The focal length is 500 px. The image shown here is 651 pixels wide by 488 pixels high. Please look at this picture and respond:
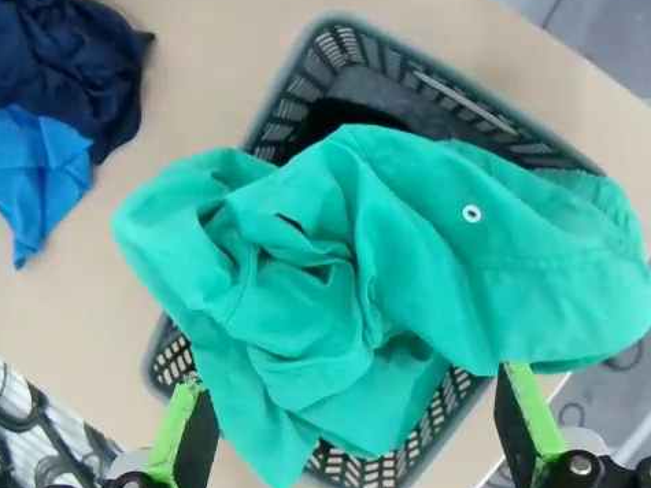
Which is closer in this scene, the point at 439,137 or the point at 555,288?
the point at 555,288

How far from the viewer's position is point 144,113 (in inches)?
17.41

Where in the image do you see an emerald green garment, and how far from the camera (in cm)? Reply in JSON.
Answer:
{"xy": [381, 278], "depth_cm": 23.1}

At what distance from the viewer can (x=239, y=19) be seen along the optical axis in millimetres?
413

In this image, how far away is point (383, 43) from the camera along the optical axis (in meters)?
0.289

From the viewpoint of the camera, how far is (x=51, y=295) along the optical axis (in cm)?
50.0

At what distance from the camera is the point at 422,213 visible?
0.251 meters

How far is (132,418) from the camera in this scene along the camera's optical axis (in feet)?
1.698

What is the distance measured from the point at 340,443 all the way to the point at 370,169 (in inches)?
7.66

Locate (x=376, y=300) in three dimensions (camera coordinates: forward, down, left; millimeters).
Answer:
(238, 27, -24)

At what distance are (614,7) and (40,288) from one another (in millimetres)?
1465

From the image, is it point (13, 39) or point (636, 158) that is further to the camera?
point (636, 158)

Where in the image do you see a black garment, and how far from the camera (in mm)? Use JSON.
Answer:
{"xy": [358, 108], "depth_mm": 402}

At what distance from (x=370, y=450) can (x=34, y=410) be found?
0.657 metres

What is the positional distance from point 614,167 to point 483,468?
12.96 inches

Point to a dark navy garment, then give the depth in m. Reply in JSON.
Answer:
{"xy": [32, 45], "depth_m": 0.346}

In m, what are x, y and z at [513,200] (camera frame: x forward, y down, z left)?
(0.228, -0.022, -0.090)

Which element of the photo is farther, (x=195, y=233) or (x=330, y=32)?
(x=330, y=32)

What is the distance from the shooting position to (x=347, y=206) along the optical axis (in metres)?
0.227

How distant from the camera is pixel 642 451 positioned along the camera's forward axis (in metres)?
1.315
